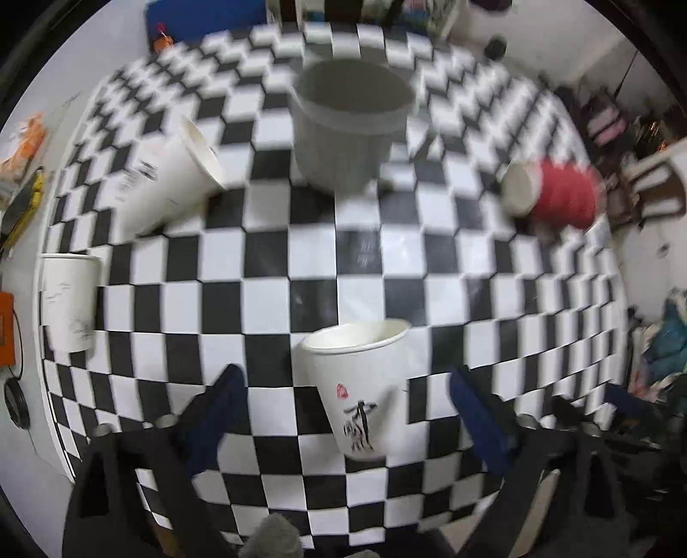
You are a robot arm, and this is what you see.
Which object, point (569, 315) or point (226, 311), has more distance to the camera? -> point (569, 315)
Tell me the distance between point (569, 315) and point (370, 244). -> approximately 0.302 metres
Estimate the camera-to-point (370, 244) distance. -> approximately 0.234 metres
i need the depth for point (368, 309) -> approximately 0.228 metres
